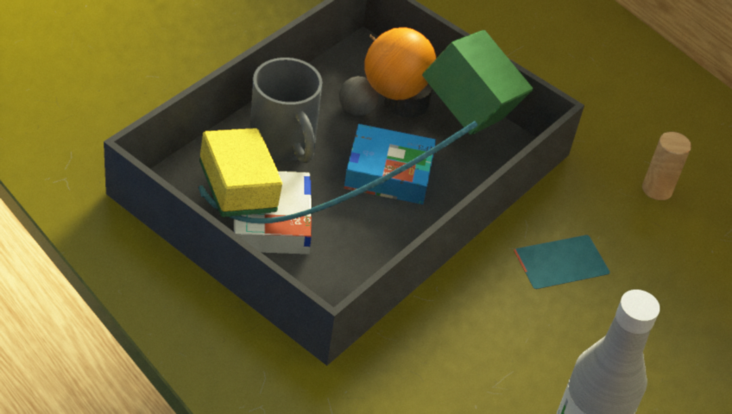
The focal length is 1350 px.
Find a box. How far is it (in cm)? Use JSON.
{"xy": [386, 158], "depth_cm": 139.6}
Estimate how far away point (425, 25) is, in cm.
151.0
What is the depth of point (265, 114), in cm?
137.7
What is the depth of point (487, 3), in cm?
164.2
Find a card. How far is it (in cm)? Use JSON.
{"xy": [561, 261], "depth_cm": 136.8}
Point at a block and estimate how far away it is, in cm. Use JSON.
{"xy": [476, 81], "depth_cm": 137.9}
